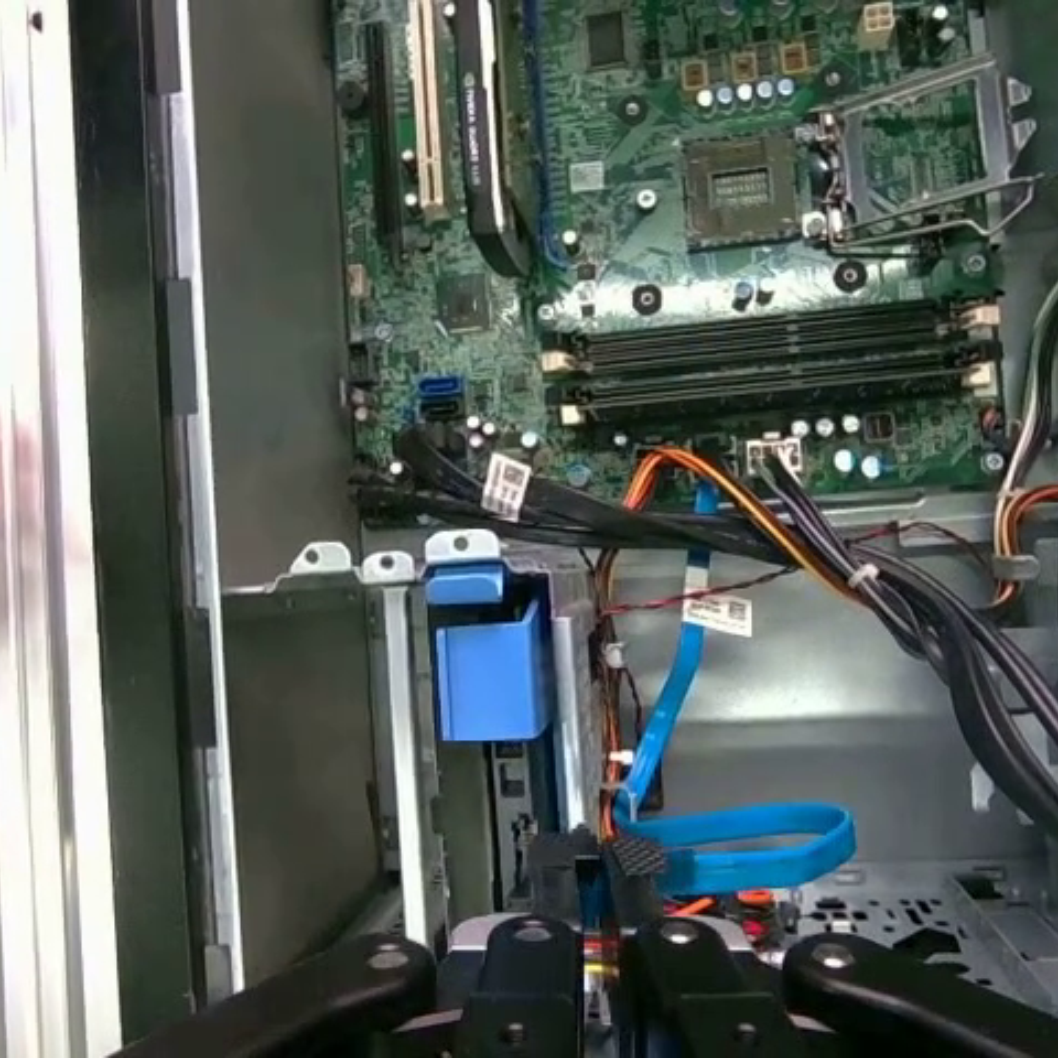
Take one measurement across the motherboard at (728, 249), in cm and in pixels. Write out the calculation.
True size ≈ 25.0 cm
Edge pixels: (347, 249), (992, 249)
Apparent size = 992 - 347 = 645 px
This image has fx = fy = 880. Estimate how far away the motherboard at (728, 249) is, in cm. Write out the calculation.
Distance from the camera = focal length * true size / apparent size = 880 * 25.0 / 645 = 34.1 cm
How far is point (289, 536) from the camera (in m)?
0.275
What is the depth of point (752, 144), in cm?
33.3
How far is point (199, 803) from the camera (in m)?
0.200
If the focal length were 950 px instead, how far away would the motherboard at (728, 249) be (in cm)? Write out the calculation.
Distance from the camera = focal length * true size / apparent size = 950 * 25.0 / 645 = 36.8 cm
